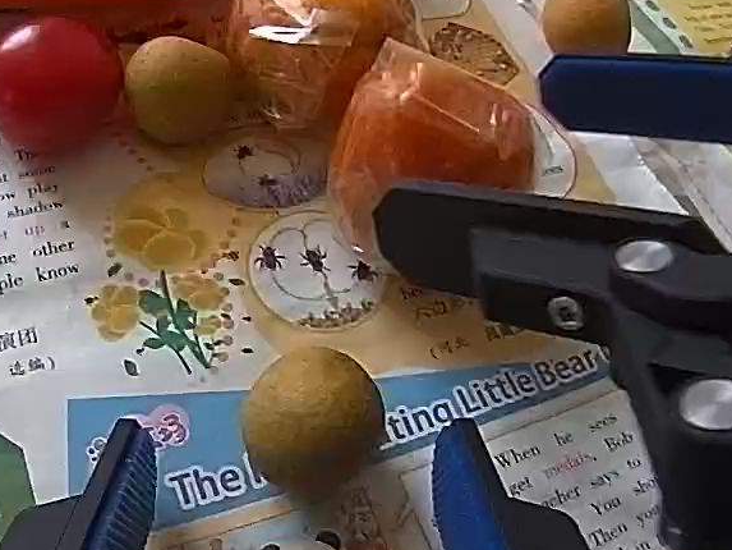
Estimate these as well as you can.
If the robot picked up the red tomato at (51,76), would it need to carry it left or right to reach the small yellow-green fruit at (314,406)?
Right
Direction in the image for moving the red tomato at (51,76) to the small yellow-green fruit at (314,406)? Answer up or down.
Down
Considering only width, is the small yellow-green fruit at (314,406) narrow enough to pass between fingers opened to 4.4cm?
Yes
